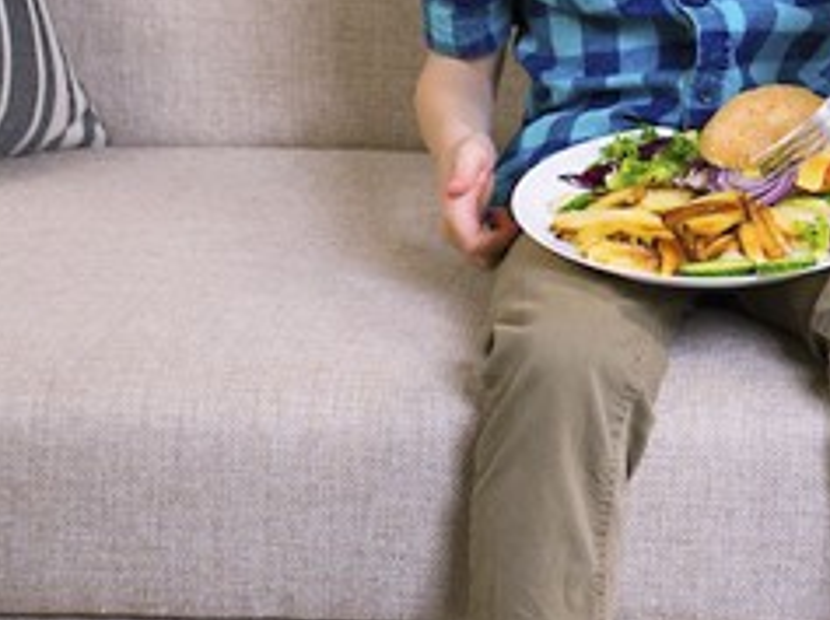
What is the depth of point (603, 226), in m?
1.898
